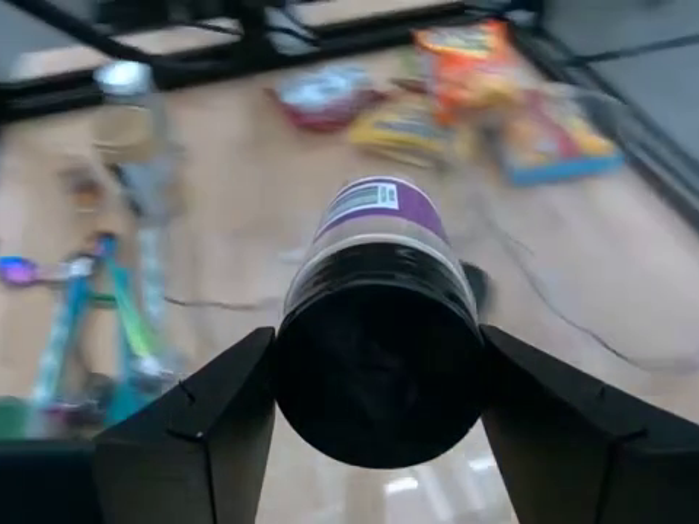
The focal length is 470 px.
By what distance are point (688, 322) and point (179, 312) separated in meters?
0.449

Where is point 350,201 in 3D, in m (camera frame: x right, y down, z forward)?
(0.000, -0.017, 0.131)

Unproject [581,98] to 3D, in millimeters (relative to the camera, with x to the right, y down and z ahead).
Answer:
(274, -194, 565)

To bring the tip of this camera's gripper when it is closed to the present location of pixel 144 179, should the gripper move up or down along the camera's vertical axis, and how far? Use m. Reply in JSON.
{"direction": "up", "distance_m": 0.098}

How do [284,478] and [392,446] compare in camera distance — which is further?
[284,478]

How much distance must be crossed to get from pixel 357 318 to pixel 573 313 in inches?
15.42

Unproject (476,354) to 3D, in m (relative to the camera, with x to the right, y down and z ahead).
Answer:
(0.023, 0.017, 0.085)

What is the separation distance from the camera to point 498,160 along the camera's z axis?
0.532m

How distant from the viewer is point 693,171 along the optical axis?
50.7 cm

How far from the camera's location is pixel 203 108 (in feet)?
2.038

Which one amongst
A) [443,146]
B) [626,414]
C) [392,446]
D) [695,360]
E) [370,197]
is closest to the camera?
[626,414]

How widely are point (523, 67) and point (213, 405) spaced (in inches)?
28.00

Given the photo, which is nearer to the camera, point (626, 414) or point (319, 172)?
point (626, 414)

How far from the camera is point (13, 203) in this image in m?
0.516

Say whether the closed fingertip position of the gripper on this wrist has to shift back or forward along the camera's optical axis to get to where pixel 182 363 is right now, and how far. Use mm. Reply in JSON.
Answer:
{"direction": "forward", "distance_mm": 285}

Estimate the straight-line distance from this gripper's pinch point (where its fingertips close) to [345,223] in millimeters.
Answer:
29

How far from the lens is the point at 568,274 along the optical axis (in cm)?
44.6

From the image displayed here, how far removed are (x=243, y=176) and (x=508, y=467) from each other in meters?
0.496

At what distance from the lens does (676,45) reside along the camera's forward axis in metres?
2.262

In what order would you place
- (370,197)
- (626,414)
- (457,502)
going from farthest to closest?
(457,502) > (370,197) > (626,414)

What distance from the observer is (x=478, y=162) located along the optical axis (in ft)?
1.779

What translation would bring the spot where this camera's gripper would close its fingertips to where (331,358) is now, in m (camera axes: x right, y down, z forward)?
(-0.009, -0.001, -0.024)

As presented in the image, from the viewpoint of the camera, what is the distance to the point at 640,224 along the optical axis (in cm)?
48.2

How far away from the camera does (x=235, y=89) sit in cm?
64.5

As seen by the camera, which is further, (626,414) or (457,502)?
(457,502)

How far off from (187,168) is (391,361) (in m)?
0.523

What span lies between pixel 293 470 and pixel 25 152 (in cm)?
52.4
